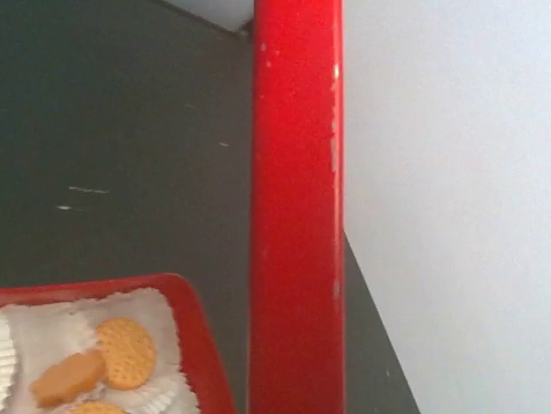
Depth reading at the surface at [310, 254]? roughly 6.1 cm
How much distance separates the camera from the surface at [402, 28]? roughly 67.2 cm
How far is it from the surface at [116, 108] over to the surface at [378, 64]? roughly 38.4 cm
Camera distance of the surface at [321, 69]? roughly 6.3 cm
